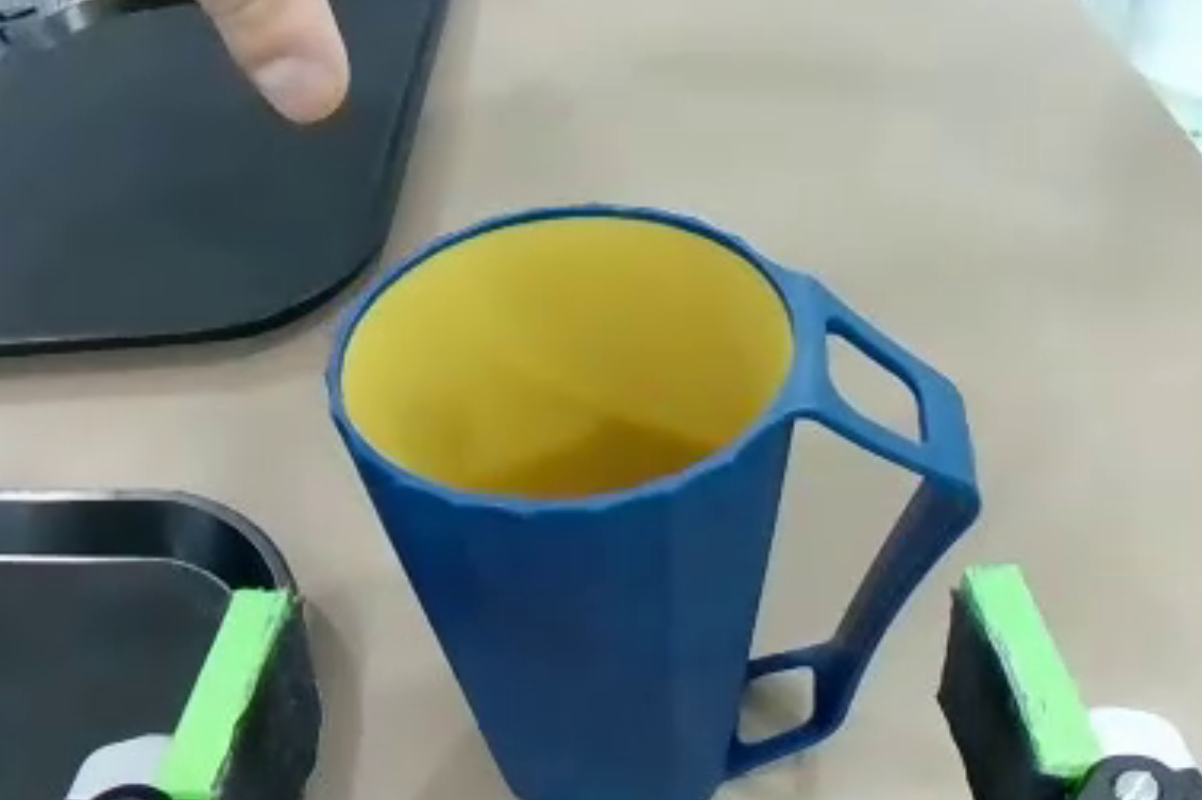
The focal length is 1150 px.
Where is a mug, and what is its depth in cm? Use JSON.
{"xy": [626, 511], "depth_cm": 15.9}
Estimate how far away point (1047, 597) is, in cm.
27.6
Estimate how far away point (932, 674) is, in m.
0.262
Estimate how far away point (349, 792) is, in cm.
24.7
